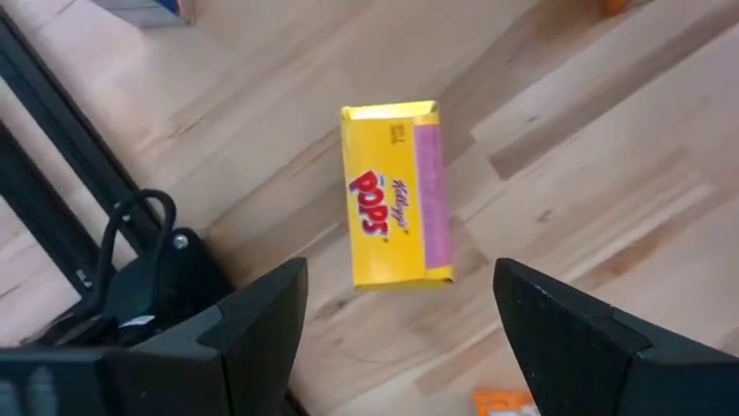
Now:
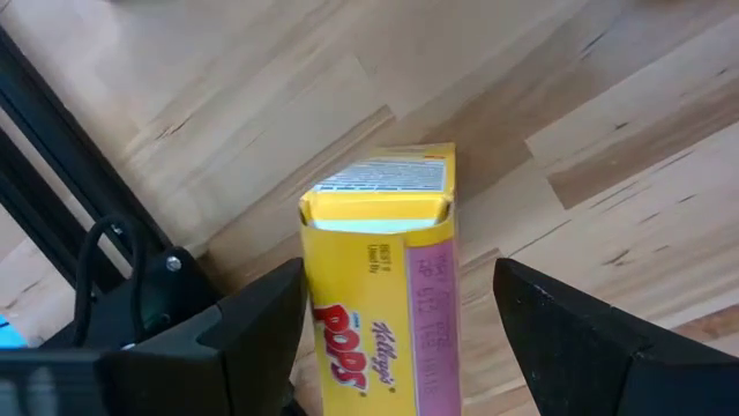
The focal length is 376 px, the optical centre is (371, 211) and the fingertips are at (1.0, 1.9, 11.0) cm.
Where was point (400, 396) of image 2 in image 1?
[411, 236]
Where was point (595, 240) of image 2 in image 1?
[526, 204]
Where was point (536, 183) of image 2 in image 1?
[480, 162]
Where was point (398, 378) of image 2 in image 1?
[410, 221]
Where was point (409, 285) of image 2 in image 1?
[416, 151]
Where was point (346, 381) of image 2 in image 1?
[374, 231]
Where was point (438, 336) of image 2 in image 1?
[437, 193]
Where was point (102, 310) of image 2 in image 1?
[119, 281]
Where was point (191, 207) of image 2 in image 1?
[196, 195]
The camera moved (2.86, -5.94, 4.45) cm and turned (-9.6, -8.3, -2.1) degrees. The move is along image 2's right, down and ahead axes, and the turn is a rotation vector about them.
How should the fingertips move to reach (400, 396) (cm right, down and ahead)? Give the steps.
Match in image 1: (411, 236)
Lens distortion: small
Without the rotation = (411, 236) rotated by (9.6, 8.3, 2.1) degrees = (468, 175)
Parallax in y = 175 - 396 = -221 px
Pixels from centre = 175 - 211 = -36 px
Depth = (focal length × move down - pixels from centre × move ahead) / parallax = (376 × (-5.94) - (-36) × 4.45) / (-221) = (-2233.44 - (-160.2)) / (-221) = -2073.24 / (-221) = 9.4 cm
Right of the camera = (x - centre x) × depth / focal length = (400 - 371) × 9.4 / 376 = 0.7 cm
Down from the camera = (y - centre y) × depth / focal length = (396 - 211) × 9.4 / 376 = 4.6 cm
Offset = (right, down, depth) - fingertips = (0.7, 4.6, 9.4) - (1.0, 1.9, 11.0) = (-0.3, 2.7, -1.6) cm
If I closed now, would that point be between the fingertips? no
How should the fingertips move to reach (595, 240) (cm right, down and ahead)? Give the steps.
Match in image 1: (526, 204)
Lens distortion: small
Without the rotation = (526, 204) rotated by (9.6, 8.3, 2.1) degrees = (599, 144)
Parallax in y = 144 - 240 = -96 px
Pixels from centre = 144 - 211 = -67 px
Depth = (focal length × move down - pixels from centre × move ahead) / parallax = (376 × (-5.94) - (-67) × 4.45) / (-96) = (-2233.44 - (-298.15)) / (-96) = -1935.29 / (-96) = 20.2 cm
Right of the camera = (x - centre x) × depth / focal length = (595 - 371) × 20.2 / 376 = 12.0 cm
Down from the camera = (y - centre y) × depth / focal length = (240 - 211) × 20.2 / 376 = 1.6 cm
Offset = (right, down, depth) - fingertips = (12.0, 1.6, 20.2) - (1.0, 1.9, 11.0) = (11.0, -0.3, 9.2) cm
If I closed now, would that point be between the fingertips? no
